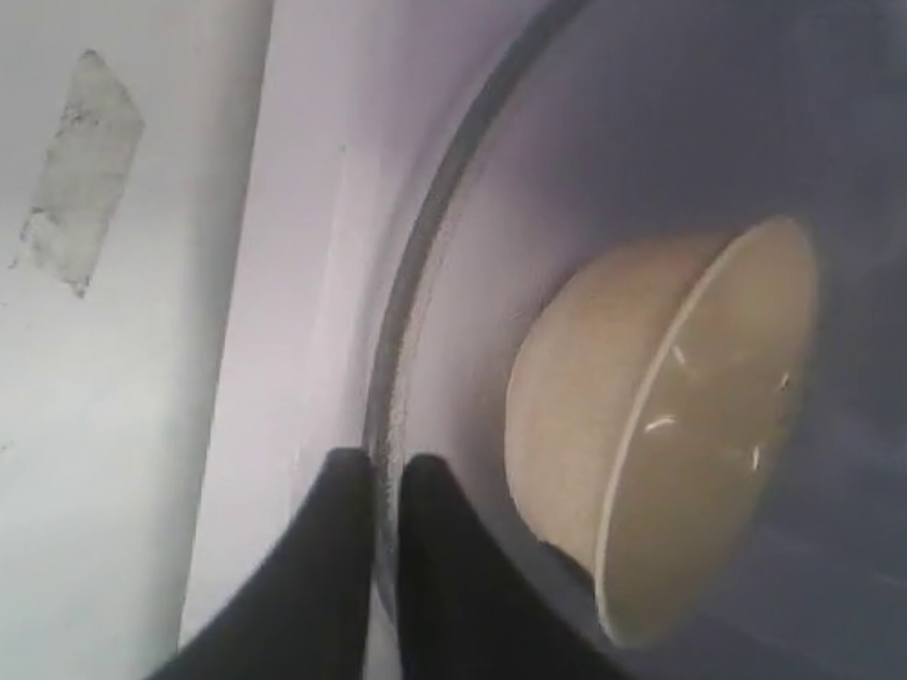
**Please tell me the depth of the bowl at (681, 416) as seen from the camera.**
29.4 cm from the camera.

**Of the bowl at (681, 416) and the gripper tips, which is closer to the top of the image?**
The bowl at (681, 416) is closer to the top edge than the gripper tips.

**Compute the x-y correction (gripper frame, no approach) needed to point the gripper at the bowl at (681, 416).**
Move 9.2 cm to the right and 6.0 cm down.

